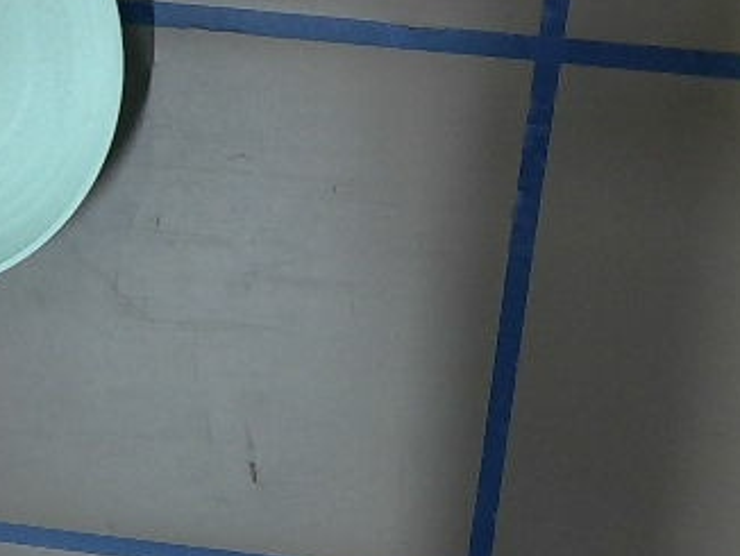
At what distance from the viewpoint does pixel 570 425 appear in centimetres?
45.5

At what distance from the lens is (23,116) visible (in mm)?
425

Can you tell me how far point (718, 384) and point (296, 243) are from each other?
18.5 centimetres

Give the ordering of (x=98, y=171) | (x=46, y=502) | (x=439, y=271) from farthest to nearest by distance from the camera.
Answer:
(x=46, y=502) → (x=439, y=271) → (x=98, y=171)

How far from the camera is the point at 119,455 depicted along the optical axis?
0.468 meters

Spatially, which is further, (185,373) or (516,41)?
(185,373)

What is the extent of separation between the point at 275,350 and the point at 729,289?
189 millimetres

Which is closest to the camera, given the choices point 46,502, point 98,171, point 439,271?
point 98,171

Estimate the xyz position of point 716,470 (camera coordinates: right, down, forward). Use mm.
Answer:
(145, 81, 458)

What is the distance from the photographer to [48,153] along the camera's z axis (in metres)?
0.424

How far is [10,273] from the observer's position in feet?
1.468

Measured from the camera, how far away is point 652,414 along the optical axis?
17.81 inches

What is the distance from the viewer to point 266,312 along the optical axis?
0.447 m

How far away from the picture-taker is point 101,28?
0.406 m

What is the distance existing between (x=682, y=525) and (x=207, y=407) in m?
0.210

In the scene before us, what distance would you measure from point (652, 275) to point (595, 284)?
0.023 metres

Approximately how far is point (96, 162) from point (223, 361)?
104 millimetres

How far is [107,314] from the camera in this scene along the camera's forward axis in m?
0.451

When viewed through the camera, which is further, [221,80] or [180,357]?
[180,357]

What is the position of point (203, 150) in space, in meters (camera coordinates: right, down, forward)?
(-0.069, -0.053, 0.430)

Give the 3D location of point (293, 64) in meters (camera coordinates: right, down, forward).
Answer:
(-0.031, -0.086, 0.419)

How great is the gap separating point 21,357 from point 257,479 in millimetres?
117
